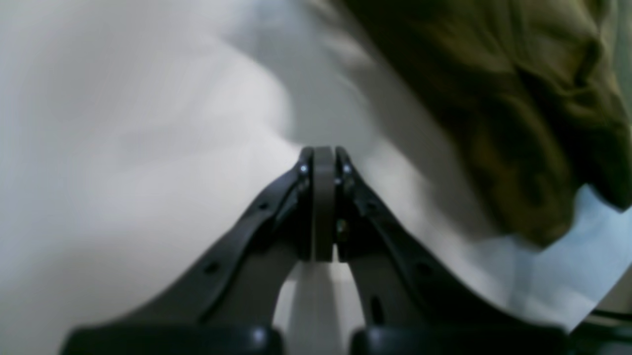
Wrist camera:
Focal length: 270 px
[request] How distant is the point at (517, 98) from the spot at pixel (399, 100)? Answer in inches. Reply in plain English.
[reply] Measured in 3D, the distance from the spot at pixel (399, 100) to the point at (517, 98) is 2.2 inches.
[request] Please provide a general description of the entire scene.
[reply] A black gripper with ribbed fingers extends from the bottom of the view over a pale, whitish surface. A dark olive-coloured piece of fabric lies bunched up towards the upper right. Much of the image is blurred.
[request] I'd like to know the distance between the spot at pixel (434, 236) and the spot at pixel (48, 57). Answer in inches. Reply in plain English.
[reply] Going straight from the spot at pixel (434, 236) to the spot at pixel (48, 57) covers 7.6 inches.
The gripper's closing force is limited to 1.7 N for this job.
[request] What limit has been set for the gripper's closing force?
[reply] 1.7 N
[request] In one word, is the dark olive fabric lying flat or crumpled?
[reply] Crumpled.
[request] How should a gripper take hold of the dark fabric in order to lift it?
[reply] Pinch a raised fold gently.
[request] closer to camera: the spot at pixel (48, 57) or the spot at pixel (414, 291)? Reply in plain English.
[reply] Depth-wise, of the spot at pixel (48, 57) and the spot at pixel (414, 291), the nearer is the spot at pixel (414, 291).
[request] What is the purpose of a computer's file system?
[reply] A file system organises how data is stored on and retrieved from a storage device.
